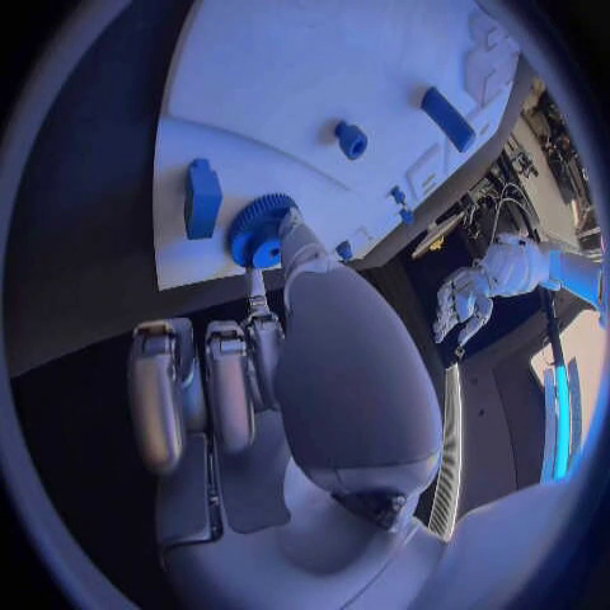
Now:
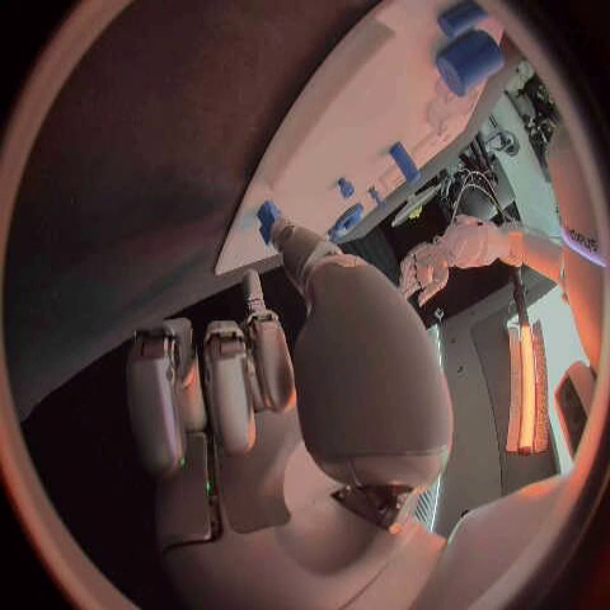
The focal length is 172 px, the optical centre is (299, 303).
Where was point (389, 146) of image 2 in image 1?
[426, 86]
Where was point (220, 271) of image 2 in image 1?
[168, 279]
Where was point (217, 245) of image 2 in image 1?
[149, 235]
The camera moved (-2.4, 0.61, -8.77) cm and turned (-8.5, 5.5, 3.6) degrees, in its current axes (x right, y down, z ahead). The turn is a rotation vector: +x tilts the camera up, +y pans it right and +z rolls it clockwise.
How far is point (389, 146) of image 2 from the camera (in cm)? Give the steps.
Match in image 1: (426, 86)
Lens distortion: too large to triangulate
Estimated depth ~ 13.3 cm
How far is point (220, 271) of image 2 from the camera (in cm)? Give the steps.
Match in image 1: (168, 279)
Lens distortion: too large to triangulate
Estimated depth ~ 18.7 cm
